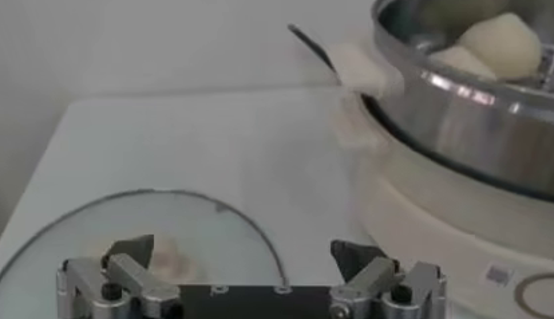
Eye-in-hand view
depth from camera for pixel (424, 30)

47.4cm

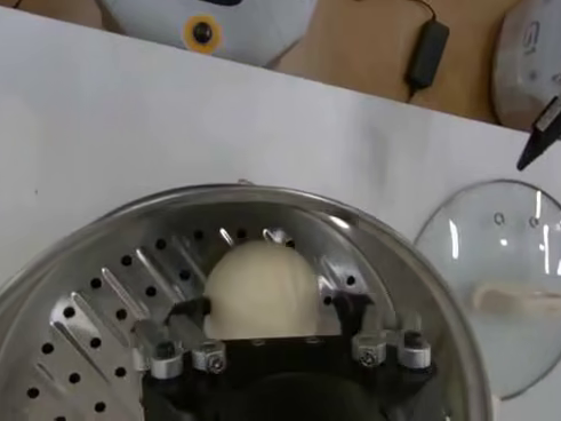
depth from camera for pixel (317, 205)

18.9cm

